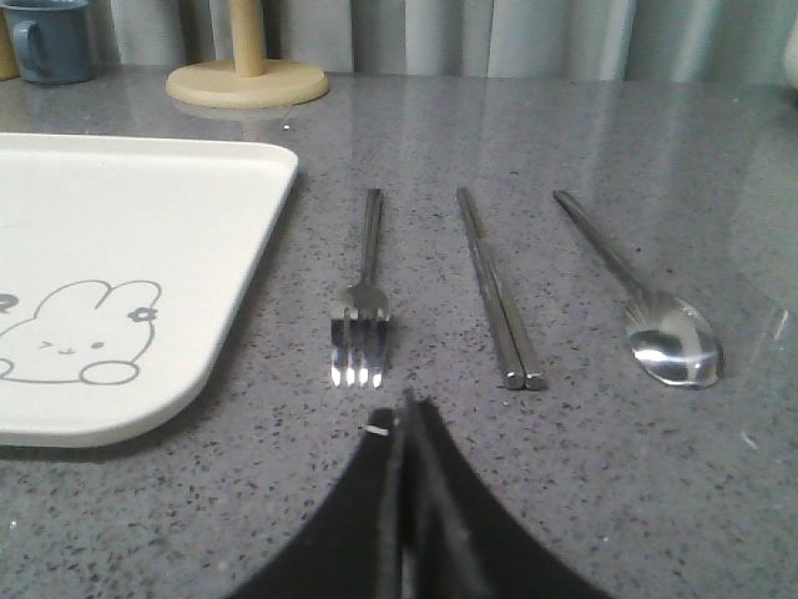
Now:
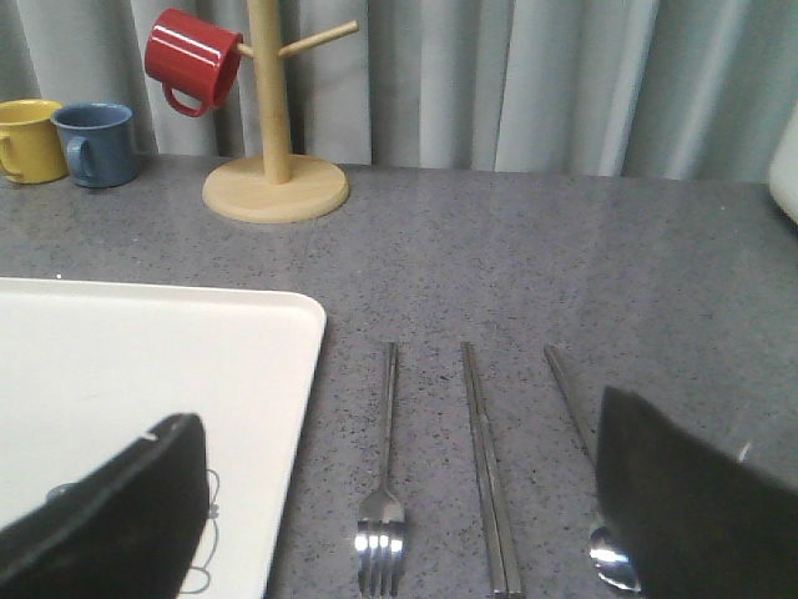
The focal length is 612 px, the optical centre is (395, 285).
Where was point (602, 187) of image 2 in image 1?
[605, 87]
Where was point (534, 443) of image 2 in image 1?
[547, 263]
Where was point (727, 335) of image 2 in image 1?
[760, 183]
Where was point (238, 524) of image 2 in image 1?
[182, 326]
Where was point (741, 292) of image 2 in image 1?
[768, 154]
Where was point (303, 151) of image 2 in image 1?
[279, 56]
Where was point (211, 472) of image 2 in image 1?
[150, 283]
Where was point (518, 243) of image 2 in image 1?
[516, 122]
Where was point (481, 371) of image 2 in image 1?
[481, 210]
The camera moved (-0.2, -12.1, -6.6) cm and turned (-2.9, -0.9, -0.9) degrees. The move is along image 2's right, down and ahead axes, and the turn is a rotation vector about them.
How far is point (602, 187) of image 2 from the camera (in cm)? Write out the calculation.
In image 1: (605, 87)
Lens distortion: small
Corrected for the turn = (605, 87) rotated by (2.9, 0.9, 0.9) degrees = (623, 54)
Shift in y = 54 - 187 = -133 px
Pixels from centre = 54 - 285 = -231 px
Depth = (focal length × move down - pixels from centre × move ahead) / shift = (612 × (-12.1) - (-231) × (-6.6)) / (-133) = (-7405.2 - 1524.6) / (-133) = -8929.8 / (-133) = 67.1 cm
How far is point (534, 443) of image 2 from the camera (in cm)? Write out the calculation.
In image 1: (547, 263)
Lens distortion: small
Corrected for the turn = (547, 263) rotated by (2.9, 0.9, 0.9) degrees = (558, 234)
Shift in y = 234 - 443 = -209 px
Pixels from centre = 234 - 285 = -51 px
Depth = (focal length × move down - pixels from centre × move ahead) / shift = (612 × (-12.1) - (-51) × (-6.6)) / (-209) = (-7405.2 - 336.6) / (-209) = -7741.8 / (-209) = 37.0 cm
